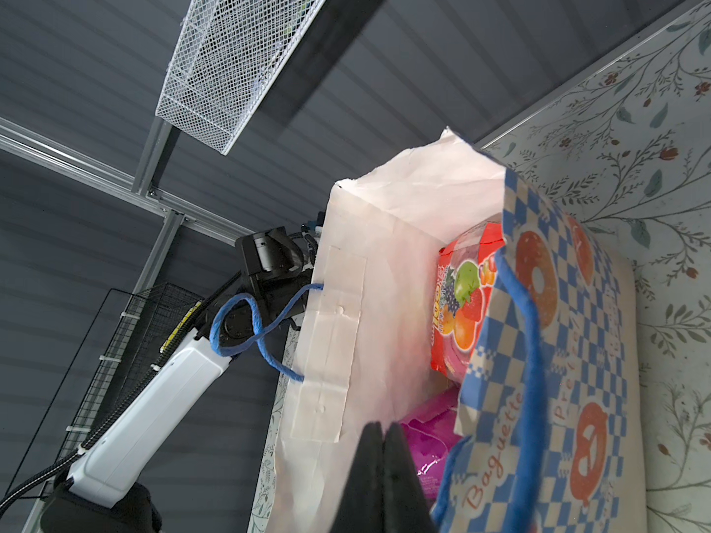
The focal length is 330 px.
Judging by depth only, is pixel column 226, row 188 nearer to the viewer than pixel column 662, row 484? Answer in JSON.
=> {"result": false}
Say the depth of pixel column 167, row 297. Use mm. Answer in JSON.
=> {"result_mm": 848}
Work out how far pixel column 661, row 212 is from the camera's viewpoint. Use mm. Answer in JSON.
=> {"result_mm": 320}
